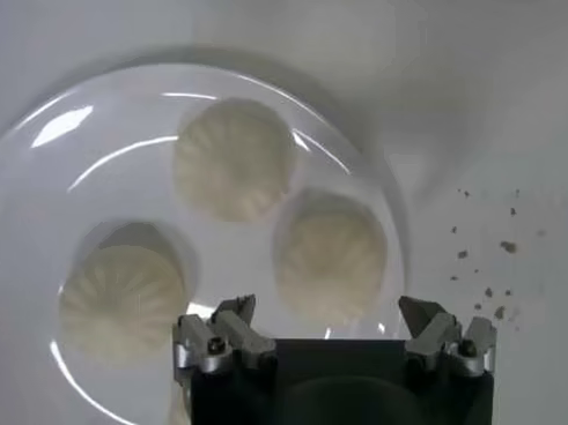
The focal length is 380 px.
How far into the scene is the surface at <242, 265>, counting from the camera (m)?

Maybe 0.285 meters.

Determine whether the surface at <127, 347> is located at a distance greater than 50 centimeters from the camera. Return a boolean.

False

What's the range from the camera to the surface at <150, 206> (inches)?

About 11.0 inches from the camera.

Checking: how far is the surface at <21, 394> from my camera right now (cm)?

About 27.7 centimeters from the camera.

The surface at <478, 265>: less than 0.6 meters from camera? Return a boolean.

True

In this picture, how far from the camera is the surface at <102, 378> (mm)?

Roughly 283 millimeters from the viewpoint.

